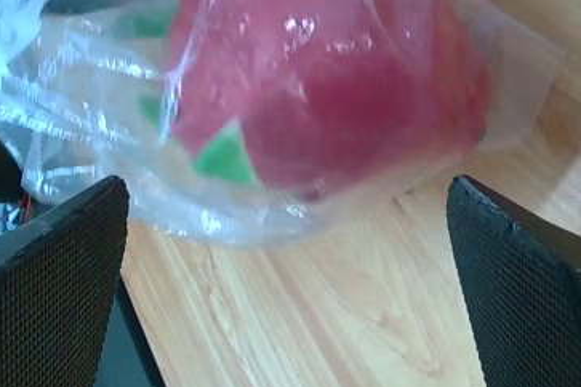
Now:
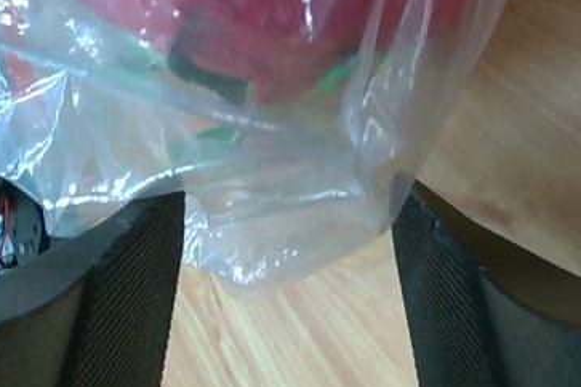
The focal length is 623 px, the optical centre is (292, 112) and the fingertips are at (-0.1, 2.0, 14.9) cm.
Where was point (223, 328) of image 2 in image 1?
[214, 286]
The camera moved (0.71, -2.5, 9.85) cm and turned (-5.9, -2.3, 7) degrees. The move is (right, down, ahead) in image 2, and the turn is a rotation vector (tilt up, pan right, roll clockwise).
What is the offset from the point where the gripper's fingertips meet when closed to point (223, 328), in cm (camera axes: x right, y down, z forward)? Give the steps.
In image 1: (214, 286)
Lens distortion: small
With the camera's turn undone = (214, 286) rotated by (5.9, 2.3, -7) degrees = (258, 225)
Parallax in y = 225 - 328 = -103 px
Pixels from centre = 225 - 112 = 113 px
Depth = (focal length * move down - pixels from centre * move ahead) / parallax = (623 * (-2.5) - 113 * 9.85) / (-103) = (-1557.5 - 1113.05) / (-103) = -2670.55 / (-103) = 25.9 cm
Right of the camera = (x - centre x) * depth / focal length = (223 - 292) * 25.9 / 623 = -2.9 cm
Down from the camera = (y - centre y) * depth / focal length = (328 - 112) * 25.9 / 623 = 9.0 cm
From the fingertips = (right, down, depth) - fingertips = (-2.9, 9.0, 25.9) - (-0.1, 2.0, 14.9) = (-2.8, 7.0, 11.0) cm
Would closing now pinch that exact spot? no
